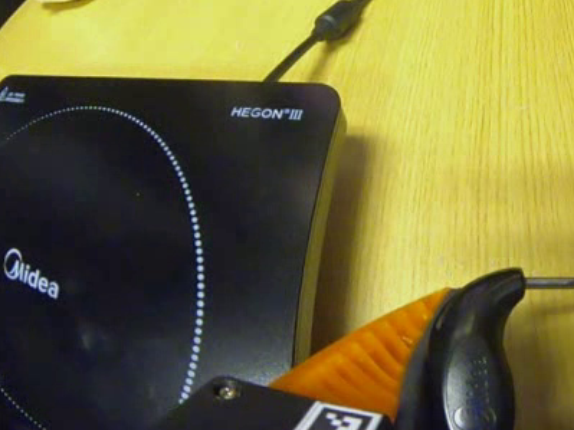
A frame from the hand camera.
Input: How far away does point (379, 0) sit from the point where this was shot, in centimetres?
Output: approx. 28.6 cm
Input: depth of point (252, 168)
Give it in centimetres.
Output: approx. 17.6 cm
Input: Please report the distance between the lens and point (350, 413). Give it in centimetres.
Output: approx. 8.5 cm
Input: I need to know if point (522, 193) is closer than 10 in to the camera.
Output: yep
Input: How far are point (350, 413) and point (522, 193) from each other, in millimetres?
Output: approx. 152 mm
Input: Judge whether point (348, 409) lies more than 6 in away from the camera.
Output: nope
